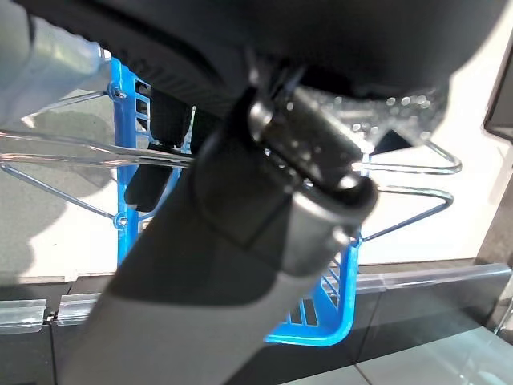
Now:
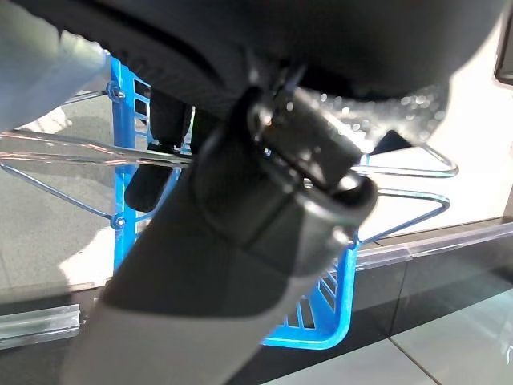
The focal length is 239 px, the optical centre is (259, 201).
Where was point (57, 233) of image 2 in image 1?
[33, 223]
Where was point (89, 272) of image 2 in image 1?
[61, 266]
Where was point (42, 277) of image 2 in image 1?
[12, 266]
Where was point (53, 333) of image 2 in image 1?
[14, 326]
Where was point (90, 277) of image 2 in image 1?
[61, 272]
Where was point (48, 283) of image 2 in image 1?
[17, 272]
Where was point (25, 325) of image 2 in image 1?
out of view
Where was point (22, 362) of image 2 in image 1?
out of view
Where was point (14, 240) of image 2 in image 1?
out of view
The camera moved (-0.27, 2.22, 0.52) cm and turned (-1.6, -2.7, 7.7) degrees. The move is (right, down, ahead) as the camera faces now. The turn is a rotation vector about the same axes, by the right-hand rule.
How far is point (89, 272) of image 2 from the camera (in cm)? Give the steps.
Match in image 1: (61, 266)
Lens distortion: small
Without the rotation = (61, 266) rotated by (1.6, 2.7, -7.7) degrees = (90, 281)
Shift in y = 281 − 272 = 9 px, too small to triangulate
Depth ≈ 54.1 cm
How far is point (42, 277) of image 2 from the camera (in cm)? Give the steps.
Match in image 1: (12, 266)
Lens distortion: too large to triangulate
Depth ≈ 50.8 cm
